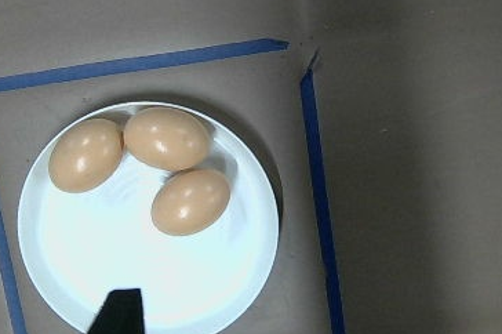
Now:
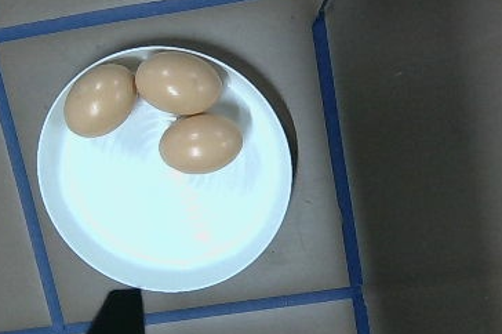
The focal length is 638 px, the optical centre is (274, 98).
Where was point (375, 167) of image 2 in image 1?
[360, 222]
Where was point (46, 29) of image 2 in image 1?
[31, 82]
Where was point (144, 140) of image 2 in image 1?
[128, 195]
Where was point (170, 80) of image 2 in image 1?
[159, 136]
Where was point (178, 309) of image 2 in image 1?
out of view
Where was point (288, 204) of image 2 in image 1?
[275, 258]
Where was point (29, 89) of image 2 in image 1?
[11, 142]
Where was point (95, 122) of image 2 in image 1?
[81, 177]
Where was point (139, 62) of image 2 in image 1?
[128, 118]
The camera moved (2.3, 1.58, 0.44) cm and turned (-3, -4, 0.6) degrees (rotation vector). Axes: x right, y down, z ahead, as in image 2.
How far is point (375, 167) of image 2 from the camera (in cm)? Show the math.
Same point in image 1: (360, 222)
Lens distortion: small
With the camera's turn undone = (360, 222) rotated by (3, 4, -0.6) degrees = (406, 188)
Parallax in x = 406 - 375 = 31 px
Pixels from centre = 406 - 274 = 132 px
Depth = (focal length * move right - pixels from centre * move ahead) / parallax = (638 * 2.3 - 132 * 0.44) / 31 = (1467.4 - 58.08) / 31 = 1409.32 / 31 = 45.5 cm
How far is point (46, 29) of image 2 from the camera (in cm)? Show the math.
Same point in image 1: (31, 82)
Lens distortion: small
With the camera's turn undone = (31, 82) rotated by (3, 4, -0.6) degrees = (80, 52)
Parallax in x = 80 - 46 = 34 px
Pixels from centre = 80 - 274 = -194 px
Depth = (focal length * move right - pixels from centre * move ahead) / parallax = (638 * 2.3 - (-194) * 0.44) / 34 = (1467.4 - (-85.36)) / 34 = 1552.76 / 34 = 45.7 cm
